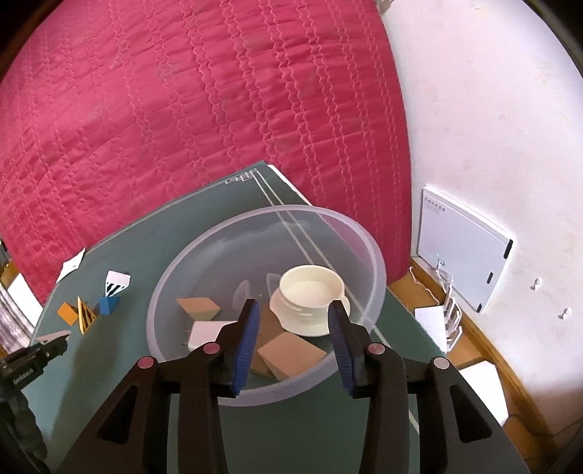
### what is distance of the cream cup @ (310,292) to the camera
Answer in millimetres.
170 mm

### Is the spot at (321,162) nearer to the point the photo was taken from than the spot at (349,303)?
no

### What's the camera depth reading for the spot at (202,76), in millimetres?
411 mm

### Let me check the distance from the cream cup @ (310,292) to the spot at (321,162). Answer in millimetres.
530 mm

